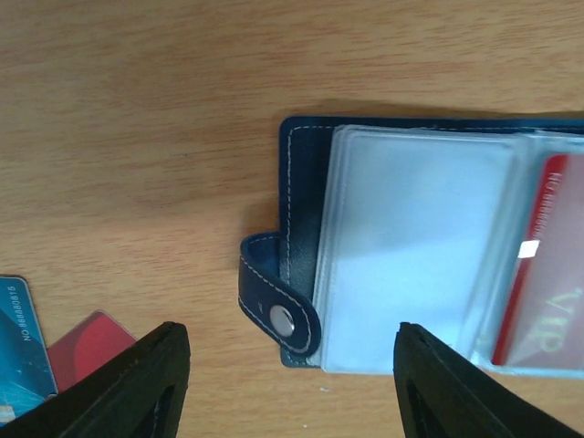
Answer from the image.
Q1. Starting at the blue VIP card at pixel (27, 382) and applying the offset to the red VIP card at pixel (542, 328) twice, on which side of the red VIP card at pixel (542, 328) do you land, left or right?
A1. right

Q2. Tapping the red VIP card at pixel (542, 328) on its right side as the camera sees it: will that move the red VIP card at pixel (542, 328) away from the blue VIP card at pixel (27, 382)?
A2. no

